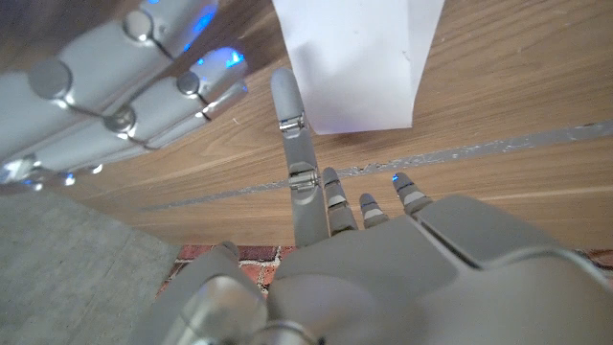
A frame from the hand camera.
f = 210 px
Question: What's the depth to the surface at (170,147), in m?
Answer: 0.327m

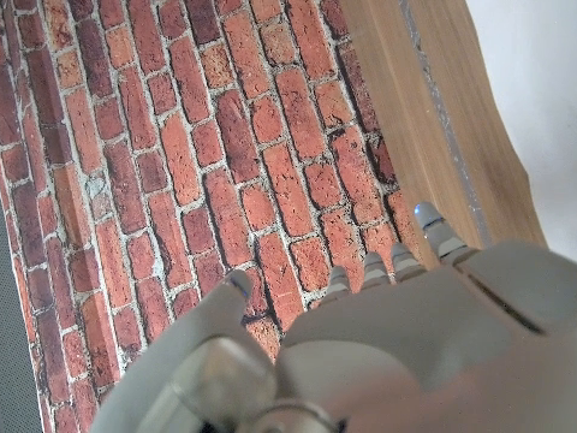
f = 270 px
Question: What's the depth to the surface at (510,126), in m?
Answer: 0.150m

